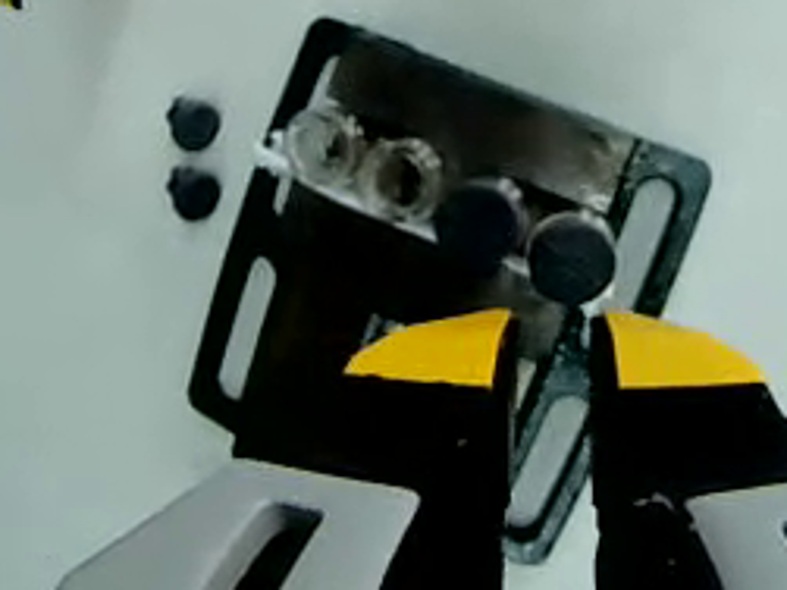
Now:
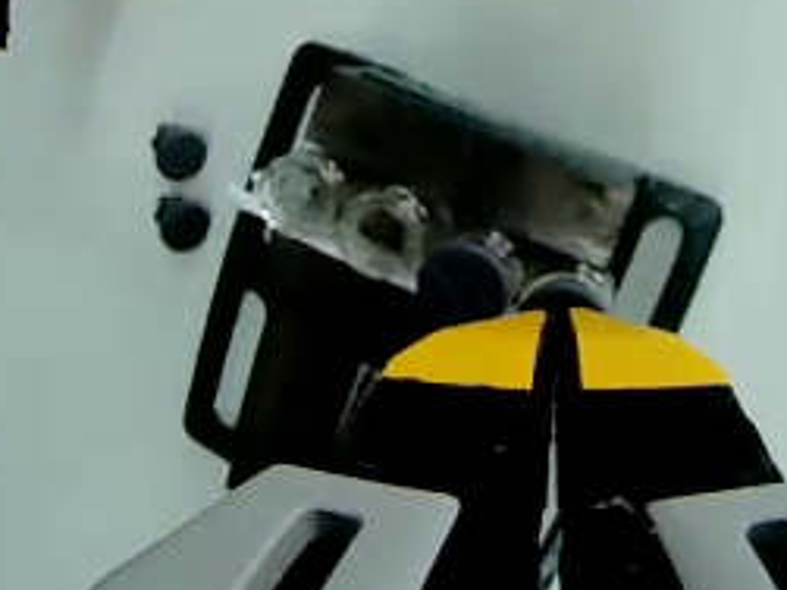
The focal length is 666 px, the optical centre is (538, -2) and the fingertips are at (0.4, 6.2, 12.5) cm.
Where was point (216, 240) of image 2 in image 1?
[227, 208]
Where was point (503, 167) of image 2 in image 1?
[513, 118]
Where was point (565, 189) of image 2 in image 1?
[570, 139]
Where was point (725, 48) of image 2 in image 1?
[716, 22]
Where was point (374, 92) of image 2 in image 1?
[387, 59]
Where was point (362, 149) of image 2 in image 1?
[379, 104]
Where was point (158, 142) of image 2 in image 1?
[173, 115]
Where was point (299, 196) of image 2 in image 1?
[318, 149]
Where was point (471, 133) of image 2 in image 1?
[482, 90]
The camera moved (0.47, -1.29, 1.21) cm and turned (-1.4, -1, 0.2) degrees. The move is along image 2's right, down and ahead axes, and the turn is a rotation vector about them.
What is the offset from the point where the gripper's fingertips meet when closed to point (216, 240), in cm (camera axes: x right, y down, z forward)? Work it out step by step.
Same point in image 1: (227, 208)
Lens distortion: too large to triangulate
Depth ≈ 19.2 cm
Right of the camera ≈ -10.7 cm
Down from the camera ≈ 8.0 cm
From the fingertips = (right, down, depth) - fingertips = (-10.7, 8.0, 19.2) - (0.4, 6.2, 12.5) = (-11.1, 1.8, 6.7) cm
If I closed now, would that point be between the fingertips? no
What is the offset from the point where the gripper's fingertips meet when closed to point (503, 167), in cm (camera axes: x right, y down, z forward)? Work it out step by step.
Same point in image 1: (513, 118)
Lens distortion: small
Without the rotation = (513, 118) rotated by (1.4, 1, -0.2) degrees = (525, 101)
Disparity in y = 101 - 167 = -66 px
Pixels from centre = 101 - (-2) = 103 px
Depth = (focal length * move down - pixels from centre * move ahead) / disparity = (666 * (-1.29) - 103 * 1.21) / (-66) = (-859.14 - 124.63) / (-66) = -983.77 / (-66) = 14.9 cm
Right of the camera = (x - centre x) * depth / focal length = (503 - 538) * 14.9 / 666 = -0.8 cm
Down from the camera = (y - centre y) * depth / focal length = (167 - (-2)) * 14.9 / 666 = 3.8 cm
From the fingertips = (right, down, depth) - fingertips = (-0.8, 3.8, 14.9) - (0.4, 6.2, 12.5) = (-1.2, -2.4, 2.4) cm
If I closed now, would that point be between the fingertips? no
